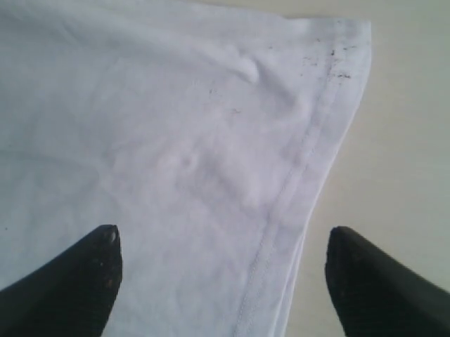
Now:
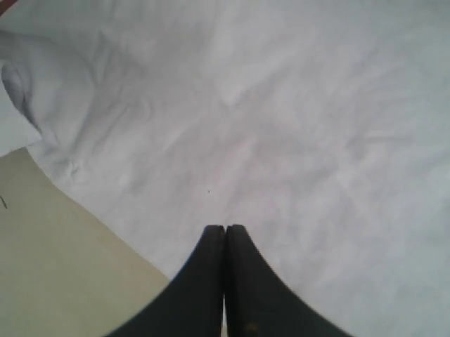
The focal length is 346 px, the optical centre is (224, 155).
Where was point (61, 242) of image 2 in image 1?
out of view
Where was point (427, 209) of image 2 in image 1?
[179, 178]
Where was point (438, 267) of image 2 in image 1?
[200, 216]
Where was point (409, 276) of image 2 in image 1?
[186, 231]
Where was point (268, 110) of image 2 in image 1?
[48, 142]
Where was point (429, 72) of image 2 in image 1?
[147, 81]
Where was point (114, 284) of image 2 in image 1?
out of view
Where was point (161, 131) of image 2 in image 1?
out of view
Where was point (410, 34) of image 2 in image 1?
[125, 58]
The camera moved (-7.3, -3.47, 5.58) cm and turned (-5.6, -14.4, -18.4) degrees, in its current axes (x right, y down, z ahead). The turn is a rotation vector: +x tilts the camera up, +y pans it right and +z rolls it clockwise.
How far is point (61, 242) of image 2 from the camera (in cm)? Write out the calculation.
Match in image 1: out of view, so can't triangulate
Estimated depth ≈ 28.5 cm
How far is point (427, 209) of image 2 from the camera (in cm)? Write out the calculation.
Match in image 1: (179, 178)
Lens distortion: small
Without the rotation = (179, 178) rotated by (5.6, 14.4, 18.4) degrees = (265, 143)
Parallax in x = 265 - 427 = -162 px
Pixels from centre = 265 - 224 = 41 px
Depth = (focal length * move right - pixels from centre * move ahead) / parallax = (346 * (-7.3) - 41 * 5.58) / (-162) = (-2525.8 - 228.78) / (-162) = -2754.58 / (-162) = 17.0 cm
